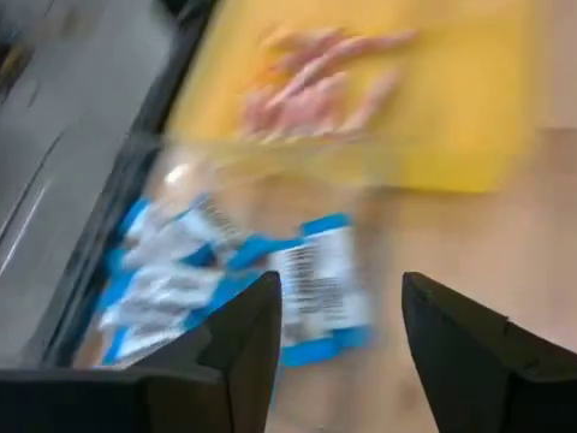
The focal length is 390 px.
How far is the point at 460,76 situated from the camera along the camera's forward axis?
1.000 ft

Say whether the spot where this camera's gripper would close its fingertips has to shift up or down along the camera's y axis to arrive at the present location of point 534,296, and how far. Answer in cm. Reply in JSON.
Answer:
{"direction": "down", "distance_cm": 2.9}

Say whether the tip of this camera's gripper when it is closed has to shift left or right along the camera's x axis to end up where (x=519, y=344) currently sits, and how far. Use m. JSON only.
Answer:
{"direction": "right", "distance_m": 0.024}

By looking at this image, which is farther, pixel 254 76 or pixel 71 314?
pixel 254 76

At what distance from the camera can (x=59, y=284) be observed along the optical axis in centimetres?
35.7

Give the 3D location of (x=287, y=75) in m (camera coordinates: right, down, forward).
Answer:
(0.000, -0.131, 0.362)

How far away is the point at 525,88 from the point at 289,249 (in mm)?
213

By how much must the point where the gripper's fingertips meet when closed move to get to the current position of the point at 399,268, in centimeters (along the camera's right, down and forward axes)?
(6.2, 1.6, 15.8)

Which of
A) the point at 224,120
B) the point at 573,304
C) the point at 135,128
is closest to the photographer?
the point at 573,304

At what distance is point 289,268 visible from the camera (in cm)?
27.5

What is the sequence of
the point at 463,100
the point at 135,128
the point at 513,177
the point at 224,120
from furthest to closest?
the point at 135,128, the point at 224,120, the point at 463,100, the point at 513,177

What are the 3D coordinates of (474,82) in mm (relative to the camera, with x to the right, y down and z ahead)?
(146, -105, 299)

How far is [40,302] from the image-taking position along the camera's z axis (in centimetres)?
35.8

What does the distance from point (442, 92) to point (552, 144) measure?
0.090 m

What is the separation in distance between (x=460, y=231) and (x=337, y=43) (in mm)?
204

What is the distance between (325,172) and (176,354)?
10.46 inches

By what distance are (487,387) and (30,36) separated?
2926 mm

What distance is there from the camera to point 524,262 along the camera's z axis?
9.41 inches

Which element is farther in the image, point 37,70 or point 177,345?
point 37,70

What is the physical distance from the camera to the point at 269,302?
8.6cm

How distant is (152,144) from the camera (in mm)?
387

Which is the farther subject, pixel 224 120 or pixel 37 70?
pixel 37 70

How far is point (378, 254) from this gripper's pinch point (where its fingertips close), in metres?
0.174

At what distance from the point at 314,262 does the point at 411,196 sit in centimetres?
8.7

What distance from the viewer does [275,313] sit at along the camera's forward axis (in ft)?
0.300

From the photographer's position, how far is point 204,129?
38.4 cm

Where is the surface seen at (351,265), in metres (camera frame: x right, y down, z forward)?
(0.043, 0.033, 0.266)
